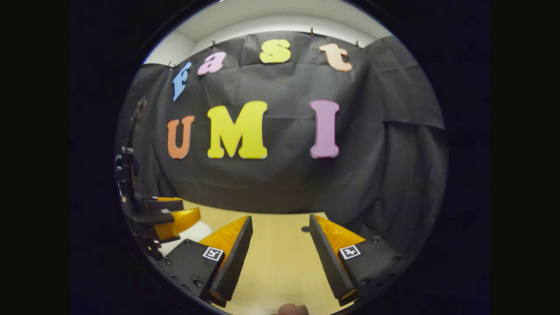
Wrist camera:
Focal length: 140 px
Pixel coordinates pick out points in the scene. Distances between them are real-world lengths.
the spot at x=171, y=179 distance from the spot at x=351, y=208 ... 1.240 m
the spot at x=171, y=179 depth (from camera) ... 0.832 m
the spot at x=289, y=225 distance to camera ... 0.695 m
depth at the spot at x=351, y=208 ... 0.773 m
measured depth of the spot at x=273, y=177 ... 0.716 m
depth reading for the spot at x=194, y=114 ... 0.728 m
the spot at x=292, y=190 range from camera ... 0.746 m
